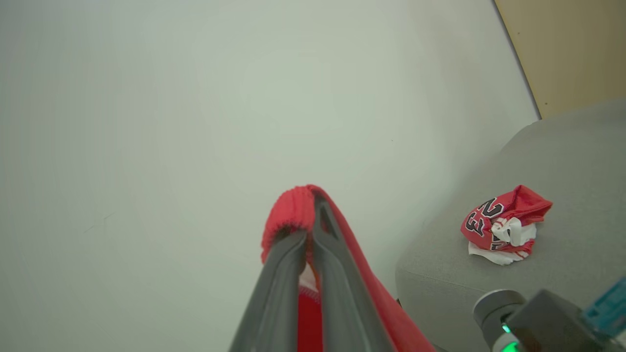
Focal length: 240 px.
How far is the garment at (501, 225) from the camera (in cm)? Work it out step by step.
Real size ≈ 16.7 cm
Edges: (488, 258), (519, 185)
Size in the image = √((519 - 488)² + (258 - 185)²) = 79 px
Distance = focal length × real size / size in the image = 240 × 16.7 / 79 = 50.7 cm
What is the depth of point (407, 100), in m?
1.101
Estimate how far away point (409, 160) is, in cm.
108.8
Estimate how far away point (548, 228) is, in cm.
49.5
